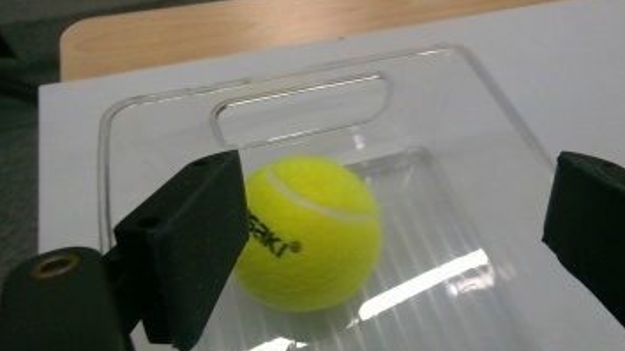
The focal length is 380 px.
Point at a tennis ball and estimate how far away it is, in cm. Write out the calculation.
Pixel: (308, 256)
Edges: (301, 311), (320, 157)
Apparent span = √((320 - 301)² + (311 - 157)²) = 155 px
Actual span ≈ 6.4 cm
Depth = focal length · actual span / apparent span = 380 · 6.4 / 155 = 15.7 cm
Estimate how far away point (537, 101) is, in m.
0.28
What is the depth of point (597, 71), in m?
0.30
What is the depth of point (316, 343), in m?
0.17
